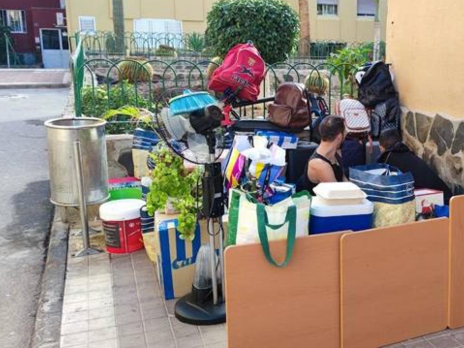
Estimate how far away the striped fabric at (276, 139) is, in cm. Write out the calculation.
Opposite edges: (254, 135), (298, 141)
True size ≈ 41.0 cm
Apparent size = √((298 - 254)² + (141 - 135)²) = 44 px
Focal length ≈ 520 px
Distance = focal length × true size / apparent size = 520 × 41.0 / 44 = 484.5 cm
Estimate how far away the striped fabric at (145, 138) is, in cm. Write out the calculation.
Opposite edges: (132, 139), (159, 139)
True size ≈ 27.0 cm
Apparent size = 159 - 132 = 27 px
Distance = focal length × true size / apparent size = 520 × 27.0 / 27 = 520.0 cm
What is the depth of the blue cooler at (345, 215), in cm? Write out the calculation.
Opposite edges: (309, 215), (373, 215)
True size ≈ 38.3 cm
Apparent size = 373 - 309 = 64 px
Distance = focal length × true size / apparent size = 520 × 38.3 / 64 = 311.2 cm
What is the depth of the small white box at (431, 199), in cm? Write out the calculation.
Opposite edges: (414, 200), (444, 200)
True size ≈ 23.4 cm
Apparent size = 444 - 414 = 30 px
Distance = focal length × true size / apparent size = 520 × 23.4 / 30 = 405.6 cm
